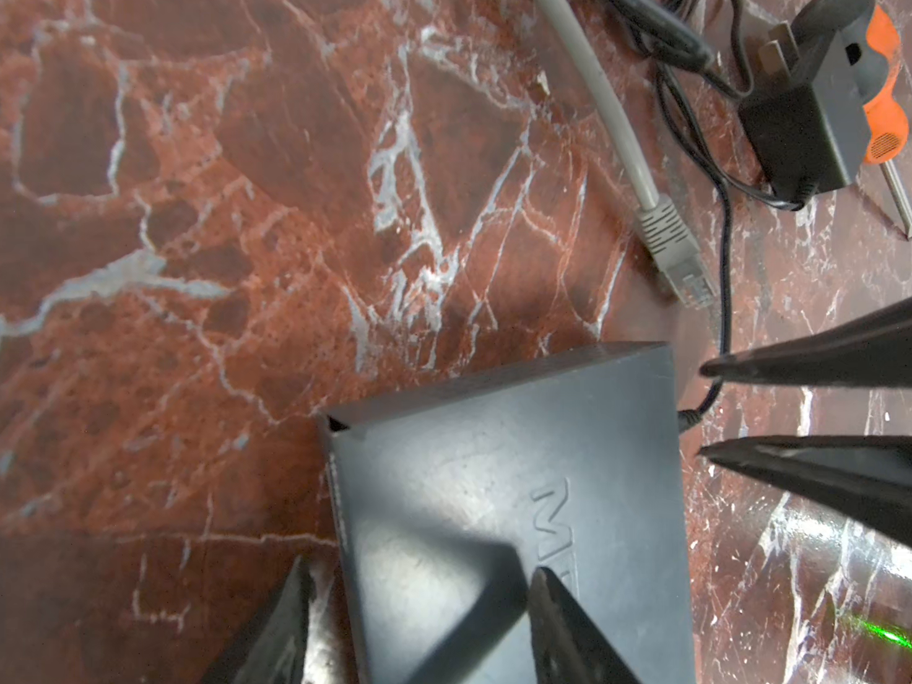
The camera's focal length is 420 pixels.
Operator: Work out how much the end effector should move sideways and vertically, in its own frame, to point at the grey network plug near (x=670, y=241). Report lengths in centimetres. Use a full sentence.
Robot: It's 8.8 cm to the right and 5.6 cm up in the gripper's frame.
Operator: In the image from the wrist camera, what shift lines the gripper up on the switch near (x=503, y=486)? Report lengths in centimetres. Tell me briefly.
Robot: Just 2.0 cm to the right and 2.2 cm up.
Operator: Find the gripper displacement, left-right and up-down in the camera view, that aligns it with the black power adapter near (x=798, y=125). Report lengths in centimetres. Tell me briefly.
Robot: Shift 15.5 cm to the right and 9.0 cm up.
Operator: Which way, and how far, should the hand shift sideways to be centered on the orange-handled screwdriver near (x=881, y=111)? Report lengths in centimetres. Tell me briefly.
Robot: Roughly 22.7 cm to the right.
